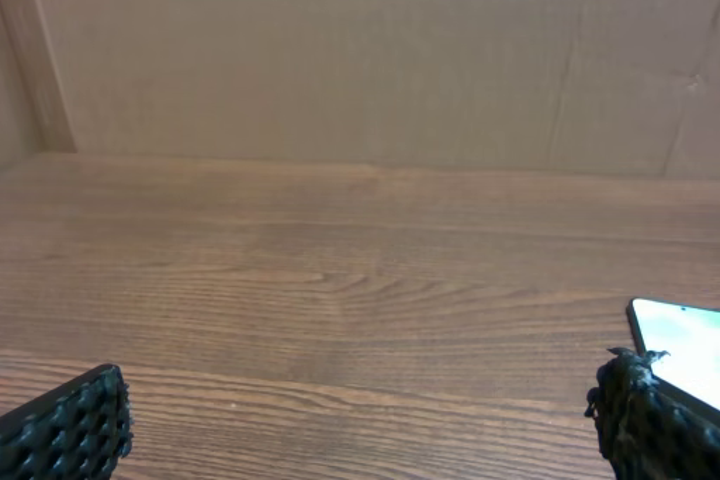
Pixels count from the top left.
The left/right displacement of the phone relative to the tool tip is 24.4 cm to the right.
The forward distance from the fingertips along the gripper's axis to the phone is 15.9 cm.
